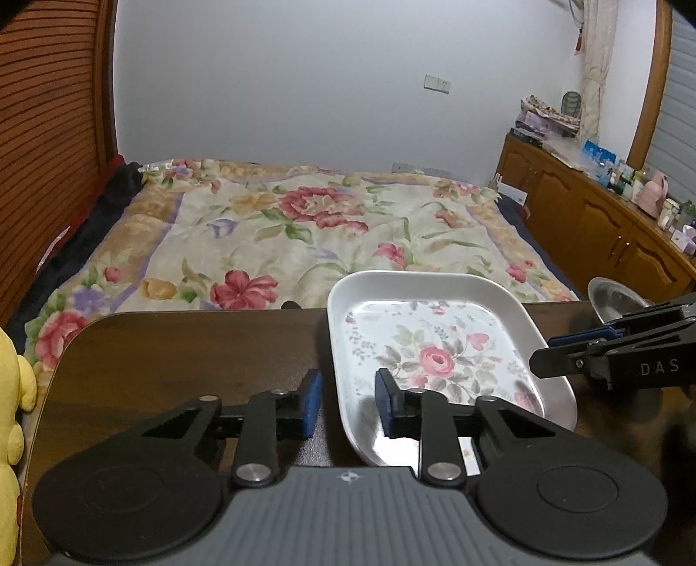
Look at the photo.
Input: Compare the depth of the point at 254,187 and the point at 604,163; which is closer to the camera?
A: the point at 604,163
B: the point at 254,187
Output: B
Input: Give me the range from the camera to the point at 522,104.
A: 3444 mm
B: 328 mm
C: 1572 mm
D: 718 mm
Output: C
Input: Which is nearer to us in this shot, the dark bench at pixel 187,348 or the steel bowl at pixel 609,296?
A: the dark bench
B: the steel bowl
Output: A
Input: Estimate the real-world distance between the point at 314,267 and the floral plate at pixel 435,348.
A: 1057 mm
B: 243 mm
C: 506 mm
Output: C
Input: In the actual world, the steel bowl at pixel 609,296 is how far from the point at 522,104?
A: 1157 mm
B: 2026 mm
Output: B
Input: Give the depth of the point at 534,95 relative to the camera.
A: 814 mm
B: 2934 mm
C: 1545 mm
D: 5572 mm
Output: C
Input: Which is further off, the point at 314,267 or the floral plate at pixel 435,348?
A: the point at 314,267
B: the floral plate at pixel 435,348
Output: A
